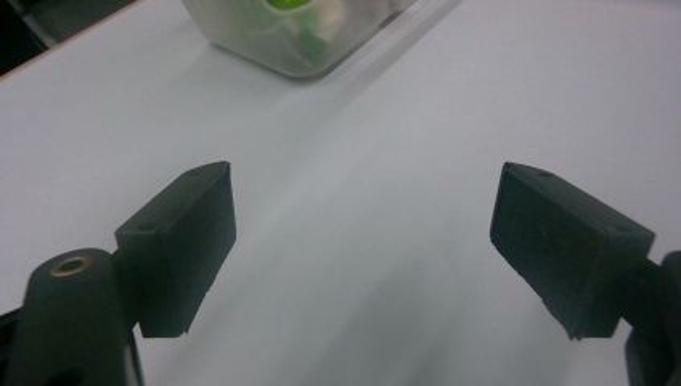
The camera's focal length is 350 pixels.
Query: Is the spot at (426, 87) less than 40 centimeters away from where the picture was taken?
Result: Yes
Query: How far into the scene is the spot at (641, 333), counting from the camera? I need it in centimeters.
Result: Estimated at 6.2 centimeters.
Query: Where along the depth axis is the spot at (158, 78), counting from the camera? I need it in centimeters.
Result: Around 26.7 centimeters.
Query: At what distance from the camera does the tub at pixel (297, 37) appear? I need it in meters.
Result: Depth: 0.198 meters.
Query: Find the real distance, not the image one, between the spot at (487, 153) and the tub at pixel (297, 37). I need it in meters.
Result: About 0.122 meters apart.
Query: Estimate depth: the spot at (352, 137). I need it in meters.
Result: Maybe 0.194 meters.
